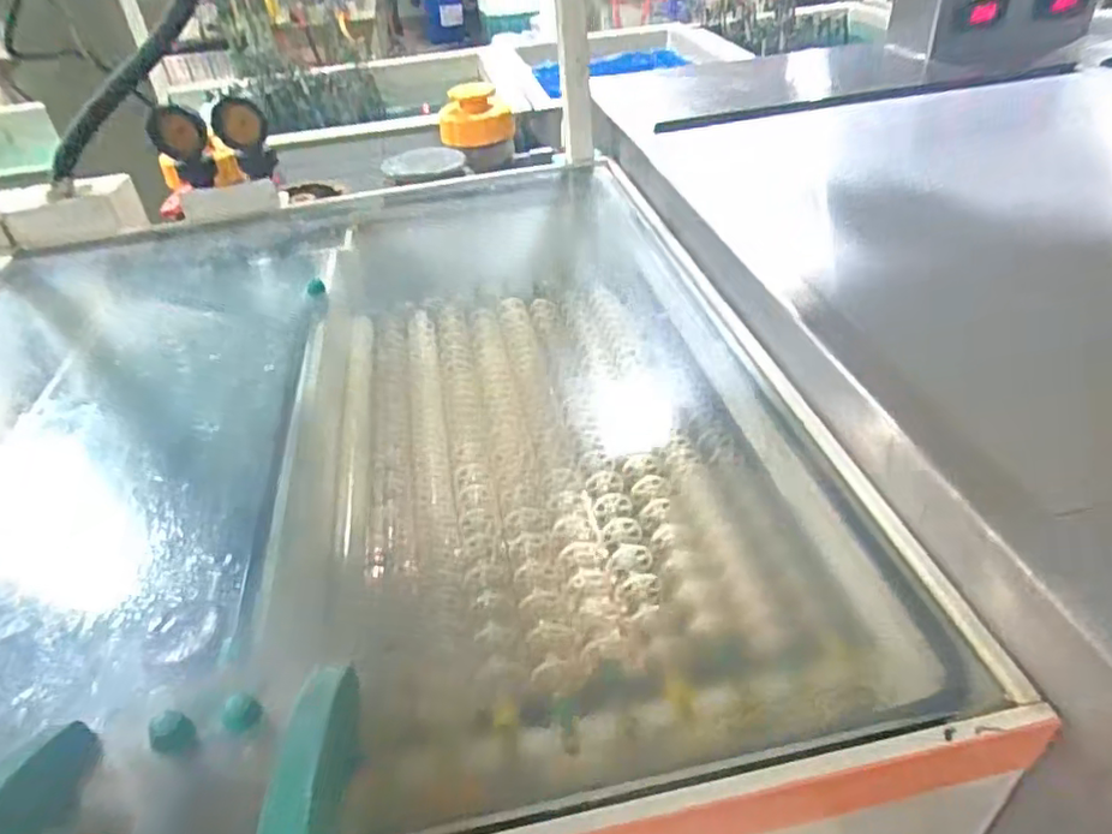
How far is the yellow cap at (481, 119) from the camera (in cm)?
134.0
